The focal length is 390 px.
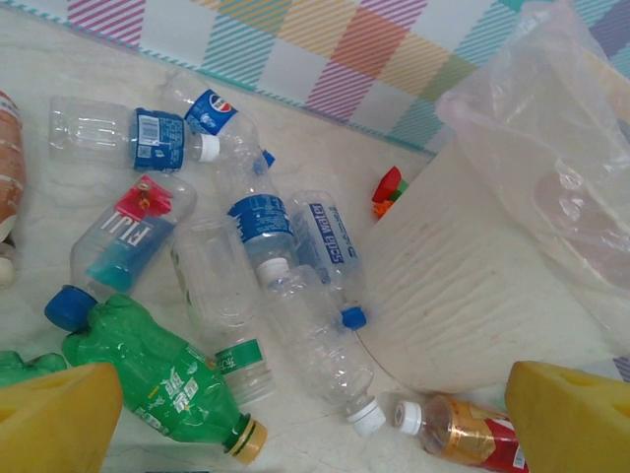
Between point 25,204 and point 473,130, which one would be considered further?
point 25,204

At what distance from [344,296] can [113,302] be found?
0.222m

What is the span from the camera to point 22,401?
7.1 cm

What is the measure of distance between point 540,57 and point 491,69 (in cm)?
3.0

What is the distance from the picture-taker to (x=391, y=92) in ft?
2.142

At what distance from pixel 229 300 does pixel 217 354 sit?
0.046 metres

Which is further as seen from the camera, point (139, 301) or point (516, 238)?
point (139, 301)

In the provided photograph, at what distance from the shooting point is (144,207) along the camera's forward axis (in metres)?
0.337

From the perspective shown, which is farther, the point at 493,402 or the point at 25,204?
the point at 493,402

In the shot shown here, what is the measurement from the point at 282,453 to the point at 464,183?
0.272 meters

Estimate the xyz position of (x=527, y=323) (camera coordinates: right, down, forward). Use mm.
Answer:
(165, 65, 290)

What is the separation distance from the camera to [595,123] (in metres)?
0.217

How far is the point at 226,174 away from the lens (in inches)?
16.45

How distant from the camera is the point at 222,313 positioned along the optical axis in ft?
1.054

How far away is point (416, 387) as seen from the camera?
421 mm

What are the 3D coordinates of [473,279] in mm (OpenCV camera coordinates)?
(129, 33, 303)

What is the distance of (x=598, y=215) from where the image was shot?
221 millimetres

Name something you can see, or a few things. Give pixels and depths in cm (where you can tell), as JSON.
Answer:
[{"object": "green bottle", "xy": [21, 367], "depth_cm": 24.5}, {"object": "brown bottle", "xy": [458, 435], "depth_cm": 36.4}, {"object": "orange bottle", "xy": [8, 158]}]
